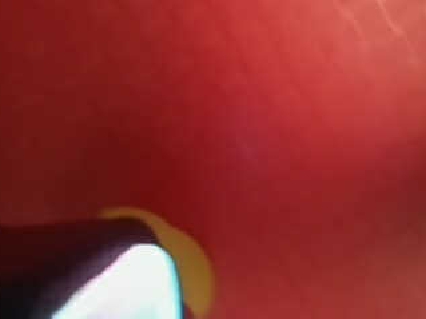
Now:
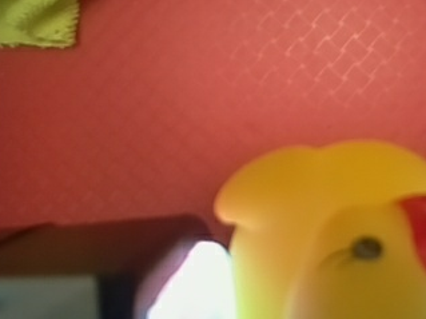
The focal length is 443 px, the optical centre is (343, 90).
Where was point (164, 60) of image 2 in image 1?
out of view
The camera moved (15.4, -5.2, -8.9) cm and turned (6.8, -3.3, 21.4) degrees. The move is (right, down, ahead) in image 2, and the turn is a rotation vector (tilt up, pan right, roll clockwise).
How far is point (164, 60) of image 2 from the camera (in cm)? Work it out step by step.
Same point in image 1: out of view, so can't triangulate
Estimated depth ≈ 20.0 cm
